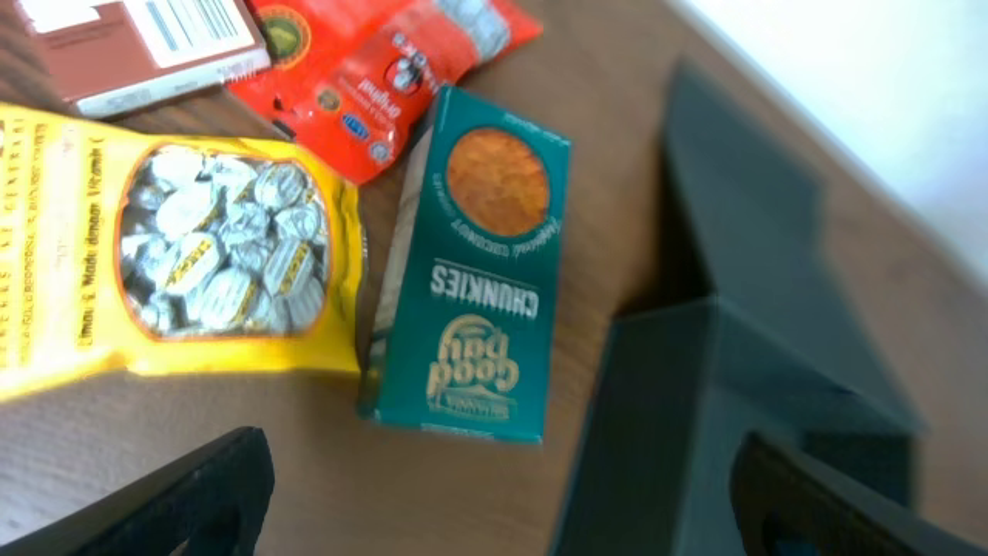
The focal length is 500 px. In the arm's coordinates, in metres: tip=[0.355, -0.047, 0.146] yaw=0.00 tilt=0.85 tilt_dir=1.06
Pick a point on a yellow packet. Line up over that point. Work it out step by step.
Yellow packet: at (182, 238)
Spot straight below the gripper: (326, 428)
Error right in the picture ≈ -0.066 m
Error up in the picture ≈ 0.071 m
Picture right, in the arm's axes = (cos(yaw), sin(yaw)) = (cos(0.00), sin(0.00)) = (1.000, 0.000)
Picture up, in the arm's axes = (-sin(yaw), cos(yaw)) = (0.000, 1.000)
Move = error right × picture right + error up × picture up = -0.066 × (1.000, 0.000) + 0.071 × (0.000, 1.000) = (-0.066, 0.071) m
Goal = tip + move = (0.355, -0.047) + (-0.066, 0.071) = (0.289, 0.024) m
Length of the move = √((-0.066)² + 0.071²) = 0.097 m
Lined up before the move (within 0.02 m)? 0.097 ≥ 0.02, so no
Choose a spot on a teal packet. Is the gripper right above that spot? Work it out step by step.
Teal packet: at (460, 345)
Spot straight below the gripper: (326, 428)
Error right in the picture ≈ 0.046 m
Error up in the picture ≈ 0.036 m
Picture right, in the arm's axes = (cos(yaw), sin(yaw)) = (cos(0.00), sin(0.00)) = (1.000, 0.000)
Picture up, in the arm's axes = (-sin(yaw), cos(yaw)) = (0.000, 1.000)
Move = error right × picture right + error up × picture up = 0.046 × (1.000, 0.000) + 0.036 × (0.000, 1.000) = (0.046, 0.036) m
Goal = tip + move = (0.355, -0.047) + (0.046, 0.036) = (0.401, -0.011) m
Length of the move = √(0.046² + 0.036²) = 0.058 m
Lined up (within 0.02 m)? 0.058 ≥ 0.02, so no
